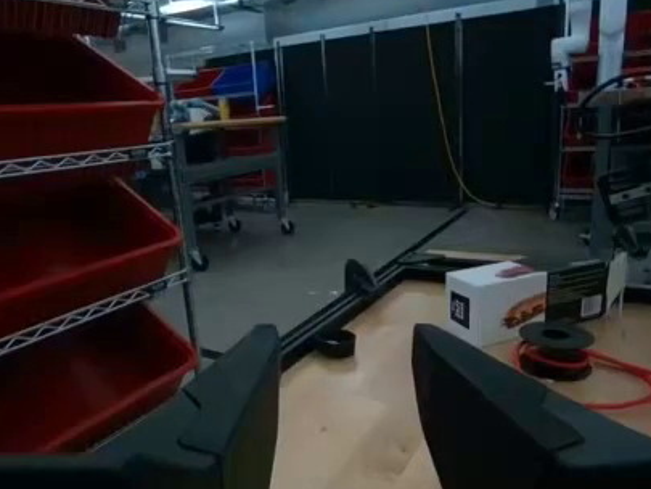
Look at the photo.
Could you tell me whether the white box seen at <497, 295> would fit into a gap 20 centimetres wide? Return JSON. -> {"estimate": true}
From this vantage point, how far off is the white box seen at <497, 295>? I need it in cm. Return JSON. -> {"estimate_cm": 55.5}
